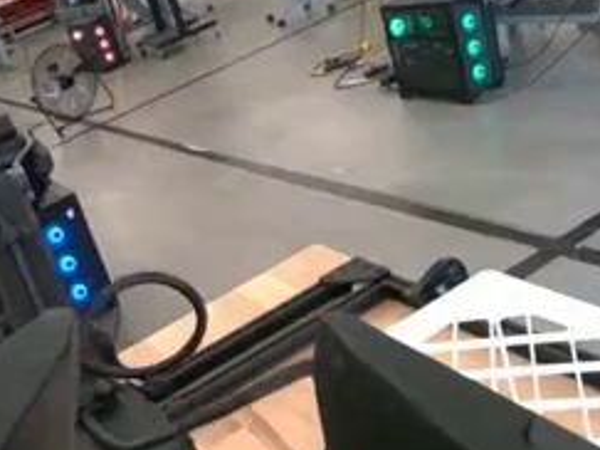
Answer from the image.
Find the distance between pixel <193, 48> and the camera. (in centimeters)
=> 639 centimeters
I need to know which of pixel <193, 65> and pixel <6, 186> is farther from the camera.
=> Pixel <193, 65>
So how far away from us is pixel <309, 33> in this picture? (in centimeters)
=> 588 centimeters
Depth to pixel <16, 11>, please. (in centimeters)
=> 558 centimeters
